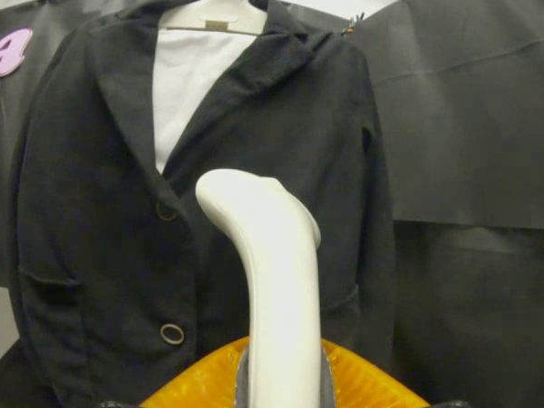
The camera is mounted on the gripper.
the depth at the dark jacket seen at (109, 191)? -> around 225 mm
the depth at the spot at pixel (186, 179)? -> around 231 mm
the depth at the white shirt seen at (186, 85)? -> around 256 mm
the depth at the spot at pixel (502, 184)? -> around 380 mm
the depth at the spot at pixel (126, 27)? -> around 237 mm
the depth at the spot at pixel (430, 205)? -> around 522 mm
